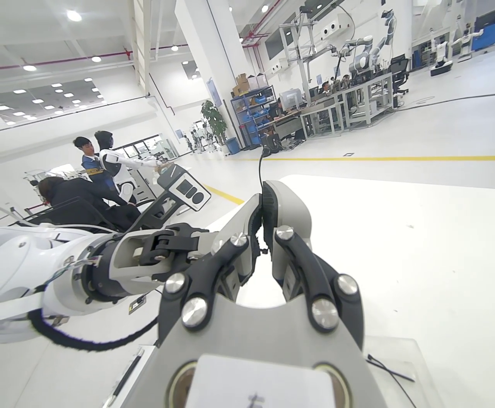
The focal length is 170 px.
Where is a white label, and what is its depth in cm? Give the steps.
Location: (222, 381)
Edges: (192, 381), (331, 381)
Apparent size = 331 - 192 = 139 px
Actual size ≈ 3.5 cm
Depth = focal length · actual size / apparent size = 170 · 3.5 / 139 = 4.3 cm
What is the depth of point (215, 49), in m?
4.183
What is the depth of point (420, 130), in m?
2.497
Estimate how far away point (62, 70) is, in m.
5.190
